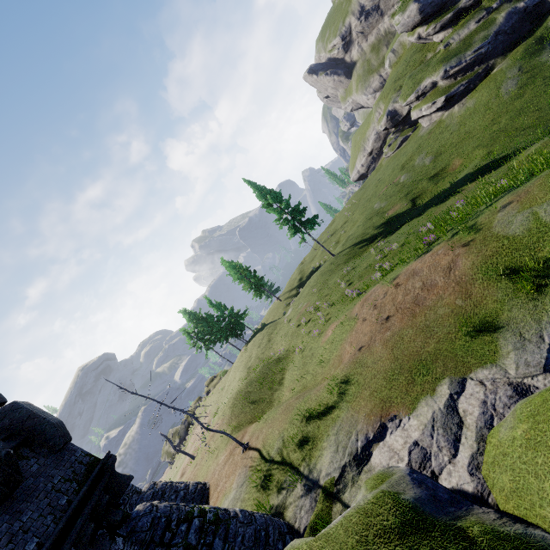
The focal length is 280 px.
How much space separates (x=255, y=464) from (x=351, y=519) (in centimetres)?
819

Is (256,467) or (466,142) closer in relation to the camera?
(256,467)

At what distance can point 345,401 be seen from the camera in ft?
38.4

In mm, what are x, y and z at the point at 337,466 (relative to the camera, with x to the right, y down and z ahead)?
(2228, 6839, 9836)

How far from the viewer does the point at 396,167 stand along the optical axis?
40781 mm

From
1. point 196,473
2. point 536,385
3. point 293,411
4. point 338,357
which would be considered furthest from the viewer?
point 196,473

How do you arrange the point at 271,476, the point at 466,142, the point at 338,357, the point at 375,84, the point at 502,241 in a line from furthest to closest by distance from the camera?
the point at 375,84, the point at 466,142, the point at 338,357, the point at 271,476, the point at 502,241

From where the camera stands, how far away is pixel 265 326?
3950 cm

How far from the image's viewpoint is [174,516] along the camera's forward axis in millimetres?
8141

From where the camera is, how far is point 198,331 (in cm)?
4988

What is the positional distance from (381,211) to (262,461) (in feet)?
104

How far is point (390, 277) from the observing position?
641 inches

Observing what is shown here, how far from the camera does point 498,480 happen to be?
20.9 ft

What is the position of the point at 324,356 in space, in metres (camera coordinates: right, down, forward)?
(3.16, 5.19, 17.56)

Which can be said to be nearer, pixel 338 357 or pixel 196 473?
pixel 338 357

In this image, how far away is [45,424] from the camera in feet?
25.6

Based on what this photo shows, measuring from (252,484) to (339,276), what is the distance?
66.3 feet

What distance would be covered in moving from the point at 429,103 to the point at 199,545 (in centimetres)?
4727

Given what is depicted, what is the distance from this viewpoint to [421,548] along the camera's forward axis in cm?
562

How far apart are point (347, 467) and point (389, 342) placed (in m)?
5.19

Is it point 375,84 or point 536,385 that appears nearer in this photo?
point 536,385

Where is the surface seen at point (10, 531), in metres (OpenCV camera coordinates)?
(-5.21, 5.06, 5.42)

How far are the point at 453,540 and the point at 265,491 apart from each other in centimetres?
823
